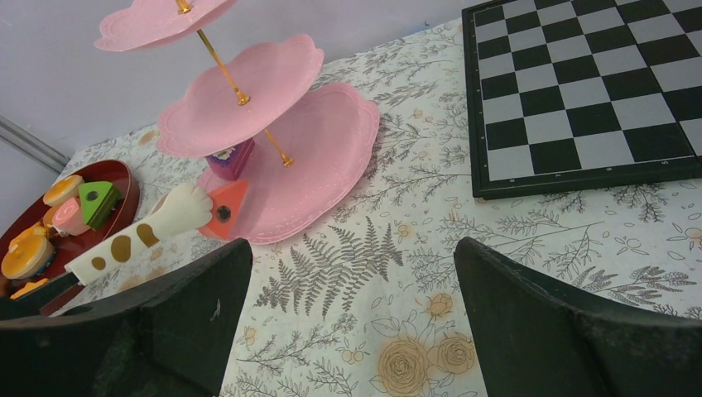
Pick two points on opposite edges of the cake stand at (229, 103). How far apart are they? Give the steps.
Physical size ~ 19.3 cm
Edge pixels: (166, 153), (312, 40)
Size in pixels = sqrt((312 - 166)**2 + (153 - 40)**2) = 185 px
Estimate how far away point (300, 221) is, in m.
0.387
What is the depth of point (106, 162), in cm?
62.9
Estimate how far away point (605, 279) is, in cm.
25.5
